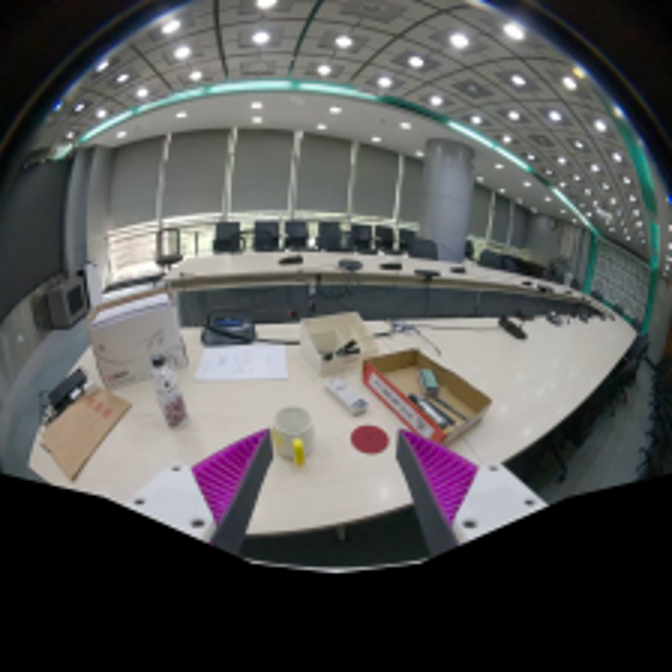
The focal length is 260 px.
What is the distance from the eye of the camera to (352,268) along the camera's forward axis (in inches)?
85.85

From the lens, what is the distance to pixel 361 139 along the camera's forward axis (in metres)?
4.591

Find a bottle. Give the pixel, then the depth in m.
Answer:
(169,391), 0.480 m

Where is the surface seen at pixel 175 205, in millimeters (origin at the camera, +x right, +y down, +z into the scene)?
(-3145, -2505, 3882)

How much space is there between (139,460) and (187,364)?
398 mm

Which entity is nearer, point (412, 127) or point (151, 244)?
point (412, 127)

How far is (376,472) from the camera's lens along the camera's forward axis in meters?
0.494

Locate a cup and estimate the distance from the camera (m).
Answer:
[292,439], 0.479 m

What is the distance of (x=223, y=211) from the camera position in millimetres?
4423

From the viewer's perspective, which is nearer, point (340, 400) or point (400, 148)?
point (340, 400)

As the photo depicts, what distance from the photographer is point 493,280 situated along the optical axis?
269.8 centimetres

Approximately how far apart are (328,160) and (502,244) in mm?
7366

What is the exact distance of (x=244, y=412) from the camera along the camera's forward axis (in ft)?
2.027

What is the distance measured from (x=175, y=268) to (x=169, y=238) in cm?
305.6

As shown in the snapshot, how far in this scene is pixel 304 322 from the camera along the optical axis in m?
0.866

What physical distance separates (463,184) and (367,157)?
2.517 m

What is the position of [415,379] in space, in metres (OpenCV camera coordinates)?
(0.253, 0.146, 0.818)

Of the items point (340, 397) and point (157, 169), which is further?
point (157, 169)

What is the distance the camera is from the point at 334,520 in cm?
38.6
